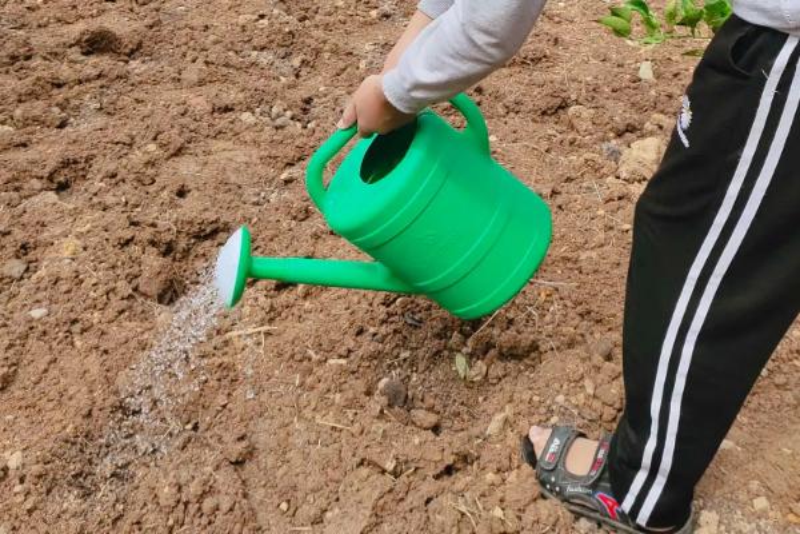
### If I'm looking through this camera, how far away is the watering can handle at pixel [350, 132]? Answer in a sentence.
In this image, the depth of the watering can handle at pixel [350, 132] is roughly 1.37 meters.

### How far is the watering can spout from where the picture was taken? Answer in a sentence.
From the viewpoint of this photo, the watering can spout is 1.47 meters away.

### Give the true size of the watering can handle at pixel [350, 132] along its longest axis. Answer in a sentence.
The length of the watering can handle at pixel [350, 132] is about 0.20 meters.

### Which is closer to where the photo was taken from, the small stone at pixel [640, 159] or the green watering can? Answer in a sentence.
Of the small stone at pixel [640, 159] and the green watering can, nearest the camera position is the green watering can.

